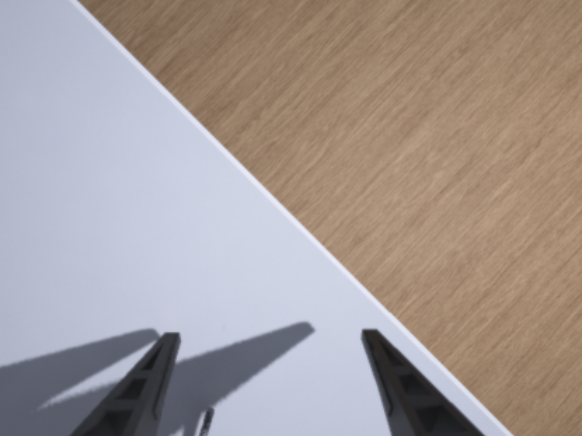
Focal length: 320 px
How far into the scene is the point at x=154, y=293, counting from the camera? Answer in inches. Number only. 4
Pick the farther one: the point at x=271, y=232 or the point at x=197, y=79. point at x=197, y=79
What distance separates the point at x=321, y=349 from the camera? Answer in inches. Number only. 5
